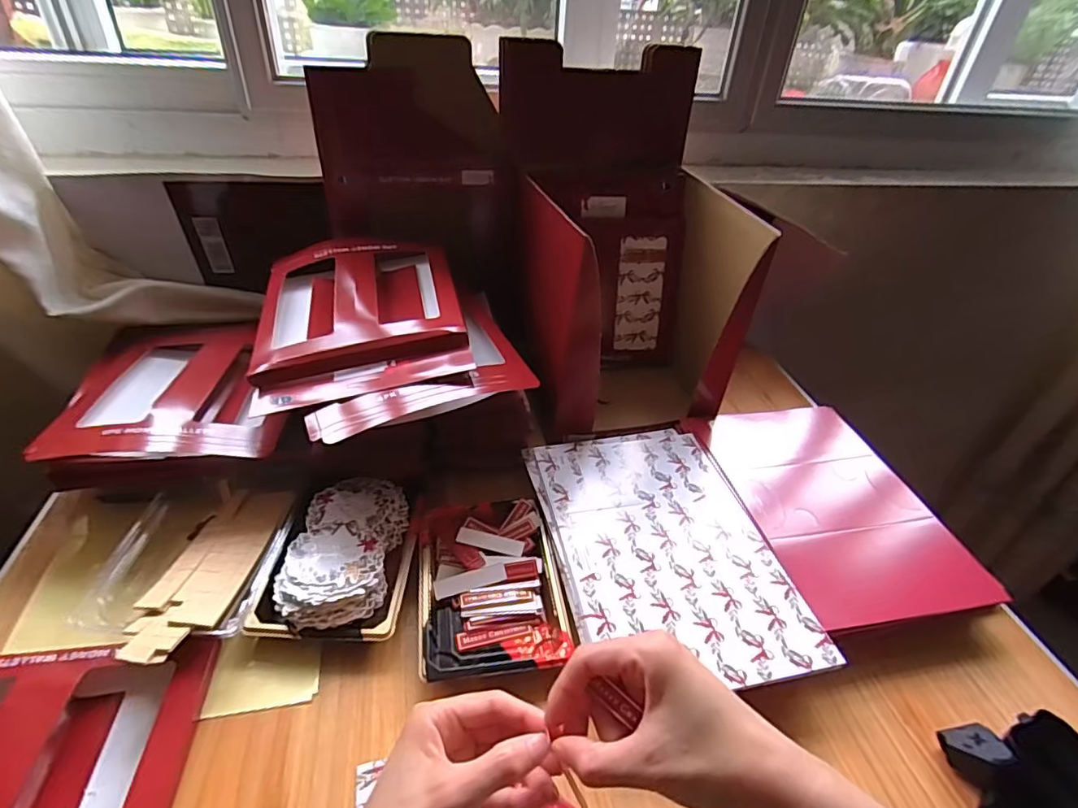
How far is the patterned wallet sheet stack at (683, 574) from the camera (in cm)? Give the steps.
Opposite edges: (659, 429), (738, 690)
Real size ≈ 24.1 cm
Size in the image = √((738 - 659)² + (690 - 429)²) = 273 px
Focal length ≈ 550 px
Depth = focal length · real size / size in the image = 550 · 24.1 / 273 = 48.6 cm
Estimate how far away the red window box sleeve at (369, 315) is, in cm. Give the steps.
Opposite edges: (248, 374), (463, 324)
Real size ≈ 23.4 cm
Size in the image = √((463 - 248)² + (374 - 324)²) = 221 px
Depth = focal length · real size / size in the image = 550 · 23.4 / 221 = 58.2 cm
